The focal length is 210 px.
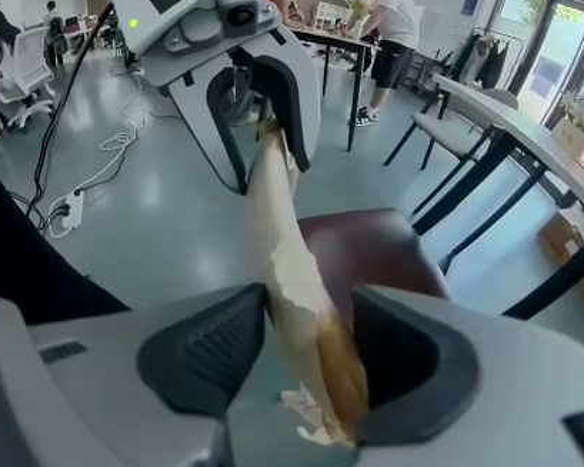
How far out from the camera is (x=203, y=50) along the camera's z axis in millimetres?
106

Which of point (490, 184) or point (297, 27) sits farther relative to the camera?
point (490, 184)

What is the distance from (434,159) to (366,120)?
29.23 inches

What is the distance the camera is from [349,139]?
55.28 inches

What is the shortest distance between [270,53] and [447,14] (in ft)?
16.503

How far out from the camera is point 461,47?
6.571 feet

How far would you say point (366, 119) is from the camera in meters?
1.761

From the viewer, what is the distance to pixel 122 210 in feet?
3.004

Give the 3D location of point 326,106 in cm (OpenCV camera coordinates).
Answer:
(33.7, -128.0, 191.0)

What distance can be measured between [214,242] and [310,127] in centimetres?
86.7

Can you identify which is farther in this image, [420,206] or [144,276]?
[420,206]

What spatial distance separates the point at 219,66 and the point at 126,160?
1.414 meters

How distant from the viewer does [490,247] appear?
1.091 meters

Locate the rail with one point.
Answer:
(282, 247)

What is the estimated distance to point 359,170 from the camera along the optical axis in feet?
4.404

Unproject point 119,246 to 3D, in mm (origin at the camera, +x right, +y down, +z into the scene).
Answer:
(-741, 87, 822)

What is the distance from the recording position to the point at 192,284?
31.91 inches
